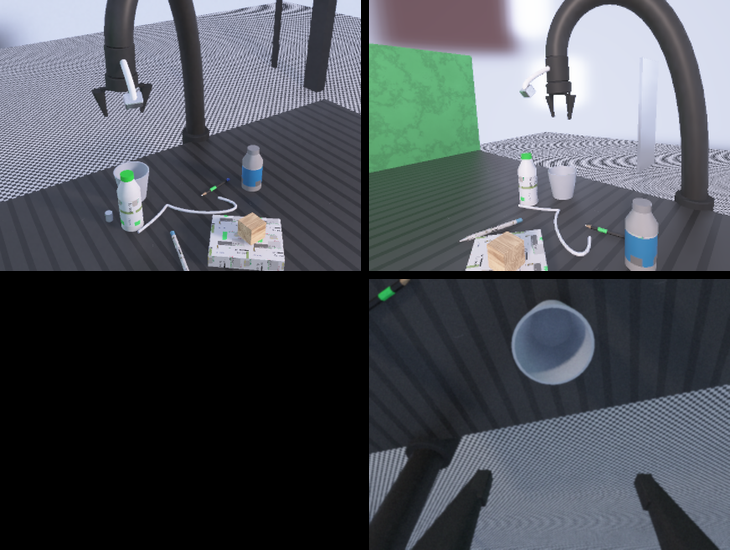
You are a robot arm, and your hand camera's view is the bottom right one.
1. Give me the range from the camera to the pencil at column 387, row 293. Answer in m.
About 0.264 m.
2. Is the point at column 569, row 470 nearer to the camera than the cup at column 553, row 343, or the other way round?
The cup at column 553, row 343.
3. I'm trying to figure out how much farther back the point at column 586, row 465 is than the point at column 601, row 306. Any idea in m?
About 1.391 m.
